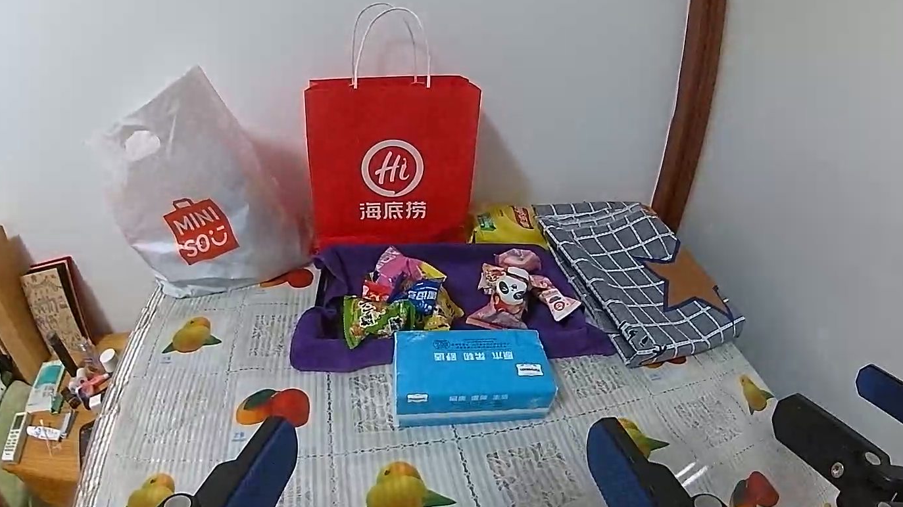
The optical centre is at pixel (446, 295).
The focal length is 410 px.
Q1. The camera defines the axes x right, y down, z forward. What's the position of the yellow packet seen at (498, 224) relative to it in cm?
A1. (9.3, -14.3, 64.6)

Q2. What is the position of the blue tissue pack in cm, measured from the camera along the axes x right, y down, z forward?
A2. (0.8, 6.0, 37.6)

